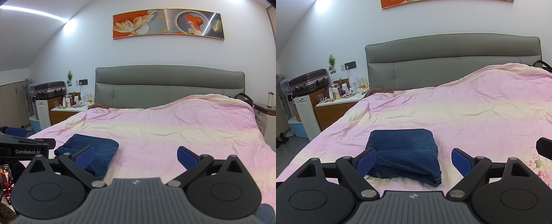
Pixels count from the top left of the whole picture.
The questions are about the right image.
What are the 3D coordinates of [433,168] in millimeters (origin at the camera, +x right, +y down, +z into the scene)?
(55, 161, 404)

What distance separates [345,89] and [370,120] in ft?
3.53

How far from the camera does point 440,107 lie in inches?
34.23

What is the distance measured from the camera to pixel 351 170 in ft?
0.25

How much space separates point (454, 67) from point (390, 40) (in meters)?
0.76

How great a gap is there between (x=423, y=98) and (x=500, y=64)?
816mm

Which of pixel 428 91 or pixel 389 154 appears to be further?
pixel 428 91

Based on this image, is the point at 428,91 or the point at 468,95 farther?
the point at 428,91

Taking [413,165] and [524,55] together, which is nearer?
[413,165]

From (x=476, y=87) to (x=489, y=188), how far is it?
106.5 cm

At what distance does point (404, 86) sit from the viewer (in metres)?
1.41

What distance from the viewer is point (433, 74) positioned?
1.34 m

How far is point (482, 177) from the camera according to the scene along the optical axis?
0.07m

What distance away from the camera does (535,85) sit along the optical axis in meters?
0.85

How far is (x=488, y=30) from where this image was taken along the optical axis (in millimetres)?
1251

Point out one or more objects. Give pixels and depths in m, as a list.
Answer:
- folded pants (404, 151): 0.467 m

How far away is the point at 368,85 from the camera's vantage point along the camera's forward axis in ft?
5.41

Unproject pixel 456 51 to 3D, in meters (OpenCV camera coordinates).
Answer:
(0.390, -0.565, 1.276)
